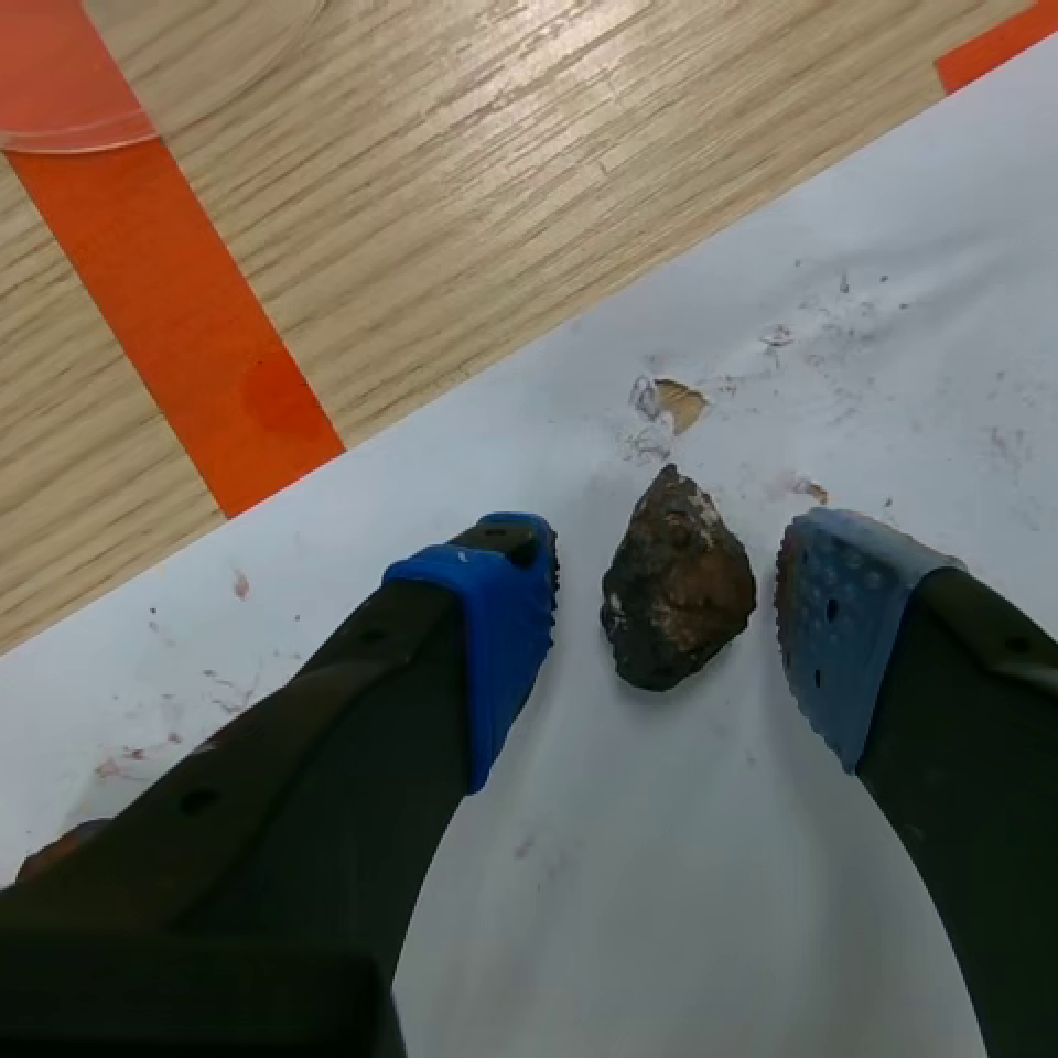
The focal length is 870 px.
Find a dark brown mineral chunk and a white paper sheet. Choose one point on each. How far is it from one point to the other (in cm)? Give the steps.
Dark brown mineral chunk: at (677, 585), depth ≈ 10.4 cm
White paper sheet: at (970, 331), depth ≈ 11.9 cm
Offset across the image ≈ 5.4 cm
Depth offset = 11.9 − 10.4 = 1.5 cm
Distance = √(offset across the image² + depth offset²) = √(5.4² + 1.5²) = 5.6 cm
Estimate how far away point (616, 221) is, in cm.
11.8
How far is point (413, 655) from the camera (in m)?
0.097
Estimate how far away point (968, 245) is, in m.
0.118
